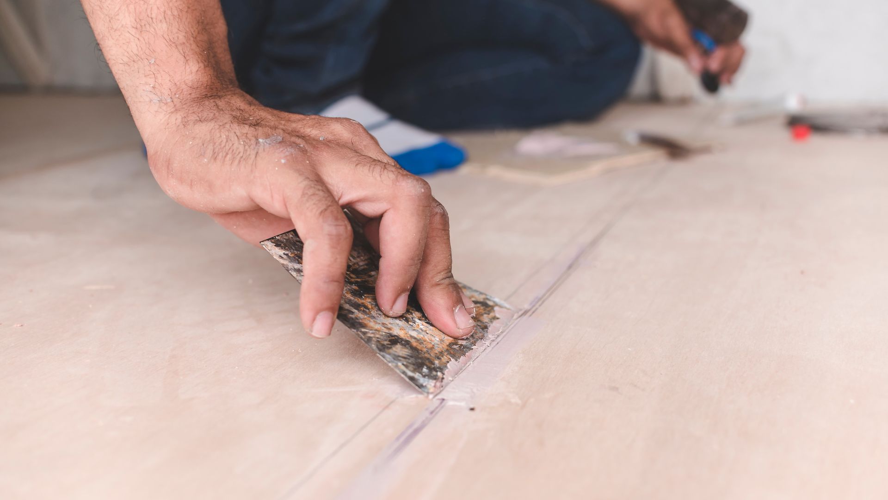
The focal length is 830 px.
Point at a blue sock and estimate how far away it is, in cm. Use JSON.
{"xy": [400, 138], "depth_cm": 77.4}
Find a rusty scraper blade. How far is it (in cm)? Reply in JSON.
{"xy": [406, 329], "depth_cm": 40.5}
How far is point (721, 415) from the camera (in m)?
0.363
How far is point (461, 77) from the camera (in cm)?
100.4
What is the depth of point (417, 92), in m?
1.013
